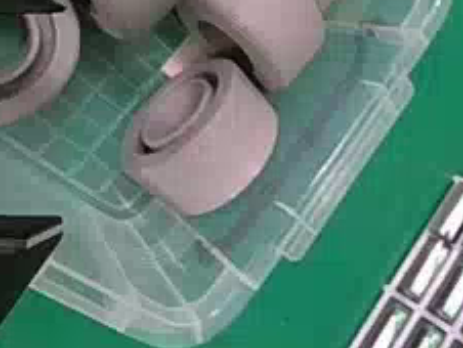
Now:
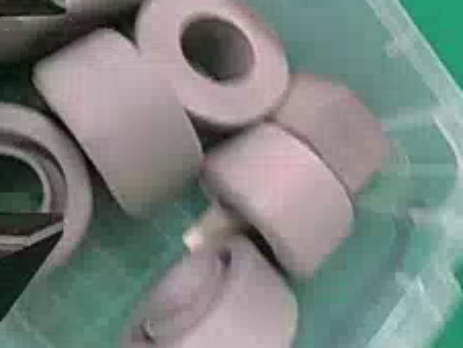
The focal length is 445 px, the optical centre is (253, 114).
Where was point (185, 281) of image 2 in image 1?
[172, 103]
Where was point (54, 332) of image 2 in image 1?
[56, 155]
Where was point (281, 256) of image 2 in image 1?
[262, 72]
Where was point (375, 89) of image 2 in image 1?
out of view
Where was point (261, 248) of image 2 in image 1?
[243, 68]
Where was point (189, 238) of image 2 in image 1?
[168, 68]
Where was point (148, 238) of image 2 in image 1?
[129, 67]
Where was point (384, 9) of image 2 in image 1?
out of view
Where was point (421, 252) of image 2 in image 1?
[383, 57]
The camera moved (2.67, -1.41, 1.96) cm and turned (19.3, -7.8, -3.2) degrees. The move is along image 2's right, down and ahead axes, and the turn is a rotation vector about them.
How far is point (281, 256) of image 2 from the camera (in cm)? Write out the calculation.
In image 1: (262, 72)
Lens distortion: small
Without the rotation = (262, 72) rotated by (-19.3, 7.8, 3.2) degrees = (323, 227)
Disparity in x = 323 - 281 = 42 px
Pixels from centre = 323 - 253 = 70 px
Depth = (focal length × move right - pixels from centre × move ahead) / disparity = (445 × 2.67 - 70 × 1.96) / 42 = (1188.15 - 137.2) / 42 = 1050.95 / 42 = 25.0 cm
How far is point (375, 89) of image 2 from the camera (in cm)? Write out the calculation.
In image 1: out of view, so can't triangulate
Estimated depth ≈ 27.2 cm
